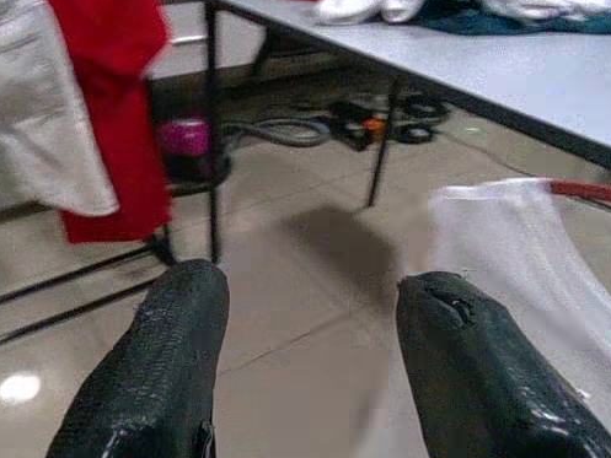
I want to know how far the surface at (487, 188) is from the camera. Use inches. It's about 11.6 inches away.
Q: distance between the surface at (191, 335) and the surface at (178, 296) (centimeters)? Approximately 1.0 centimeters.
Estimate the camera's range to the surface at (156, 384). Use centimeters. It's 6.0 centimeters away.
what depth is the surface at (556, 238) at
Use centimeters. It's roughly 26.2 centimeters from the lens.
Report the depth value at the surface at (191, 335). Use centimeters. Depth: 7.1 centimeters.
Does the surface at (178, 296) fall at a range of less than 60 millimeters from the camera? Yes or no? No
